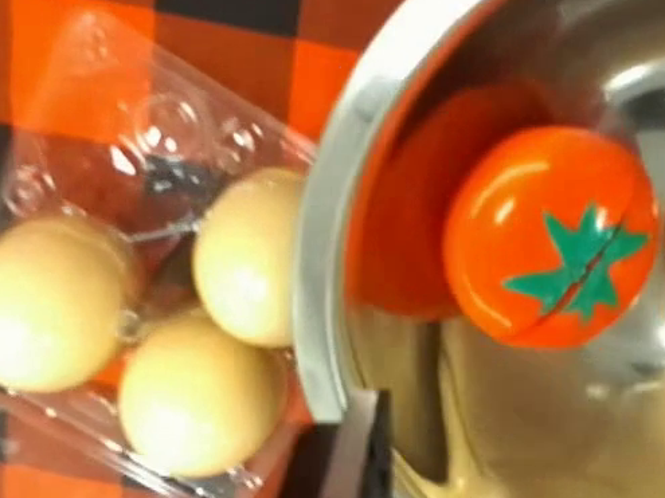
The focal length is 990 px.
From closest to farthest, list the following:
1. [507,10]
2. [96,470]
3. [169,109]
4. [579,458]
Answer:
[507,10] → [579,458] → [169,109] → [96,470]

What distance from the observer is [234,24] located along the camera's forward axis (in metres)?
0.298

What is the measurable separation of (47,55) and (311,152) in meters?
0.083

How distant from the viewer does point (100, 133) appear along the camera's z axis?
315 mm

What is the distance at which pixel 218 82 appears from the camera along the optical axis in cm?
30.5

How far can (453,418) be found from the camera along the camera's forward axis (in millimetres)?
272

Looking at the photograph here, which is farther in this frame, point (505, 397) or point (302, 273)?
point (505, 397)

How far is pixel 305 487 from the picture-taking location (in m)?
0.129

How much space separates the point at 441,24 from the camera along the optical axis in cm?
21.5

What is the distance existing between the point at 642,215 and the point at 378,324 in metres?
0.074

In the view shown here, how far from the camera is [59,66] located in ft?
1.025

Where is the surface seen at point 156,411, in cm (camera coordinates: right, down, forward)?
(-4.7, 4.4, 27.5)

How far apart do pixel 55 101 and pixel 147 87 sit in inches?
1.17

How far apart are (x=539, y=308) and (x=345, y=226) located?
5.8cm

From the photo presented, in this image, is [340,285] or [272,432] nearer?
[340,285]

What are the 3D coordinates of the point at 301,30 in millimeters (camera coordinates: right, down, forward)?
(-8, -63, 295)

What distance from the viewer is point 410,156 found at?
23.9 centimetres

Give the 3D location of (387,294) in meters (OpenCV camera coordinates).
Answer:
(0.014, 0.012, 0.252)

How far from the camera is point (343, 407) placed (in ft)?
0.782

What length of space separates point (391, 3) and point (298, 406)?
4.88 inches

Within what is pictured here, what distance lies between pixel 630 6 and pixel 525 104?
0.119ft

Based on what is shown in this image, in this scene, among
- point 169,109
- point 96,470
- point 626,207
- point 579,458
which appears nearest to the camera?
point 626,207

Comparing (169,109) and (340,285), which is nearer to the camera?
(340,285)
